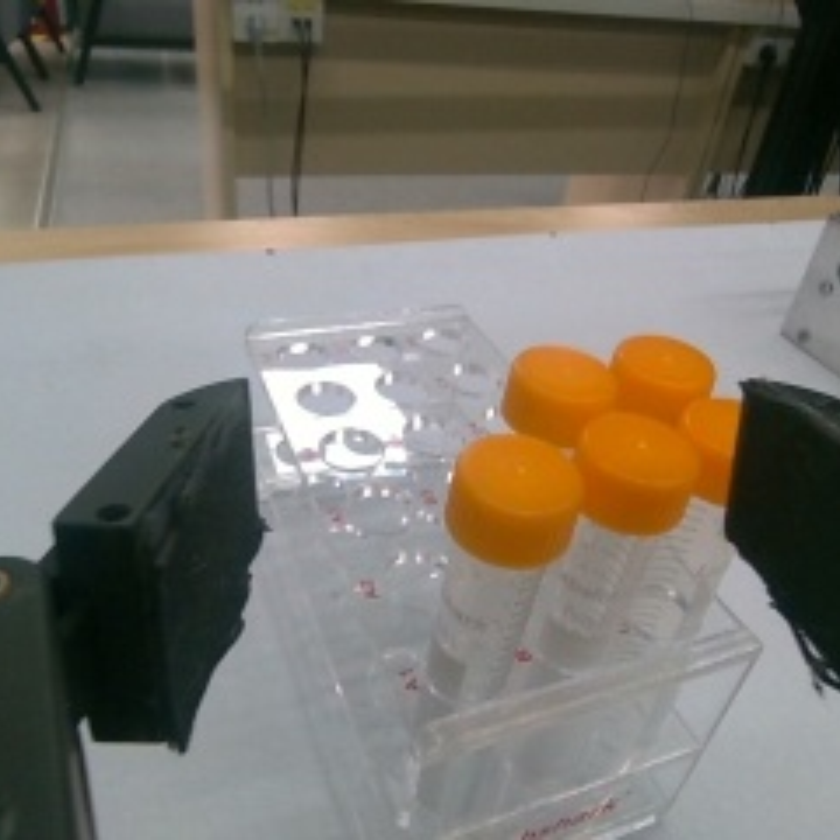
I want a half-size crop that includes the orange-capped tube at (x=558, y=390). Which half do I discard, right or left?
left
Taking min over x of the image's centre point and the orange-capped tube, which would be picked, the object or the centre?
the centre
